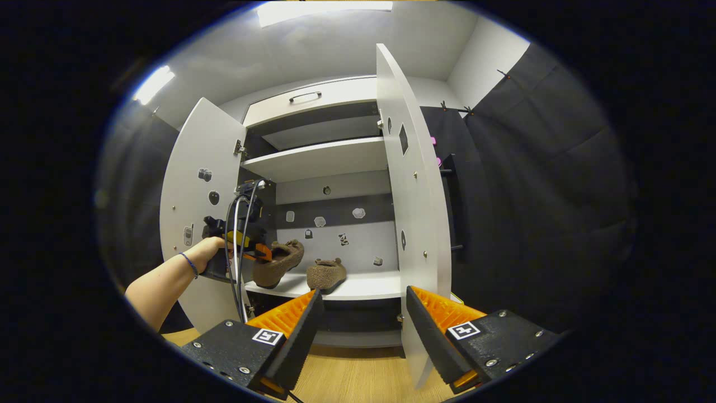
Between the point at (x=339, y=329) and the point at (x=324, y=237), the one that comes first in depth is the point at (x=339, y=329).
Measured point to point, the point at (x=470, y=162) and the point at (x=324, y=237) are 100 cm apart.
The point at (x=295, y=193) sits 80 cm from the camera.
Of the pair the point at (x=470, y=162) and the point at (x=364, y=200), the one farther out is the point at (x=470, y=162).
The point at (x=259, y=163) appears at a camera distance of 55 cm.
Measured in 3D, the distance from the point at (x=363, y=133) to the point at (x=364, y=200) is 35 cm.
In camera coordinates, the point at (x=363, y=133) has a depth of 76 cm.
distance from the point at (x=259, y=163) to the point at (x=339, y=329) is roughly 70 cm
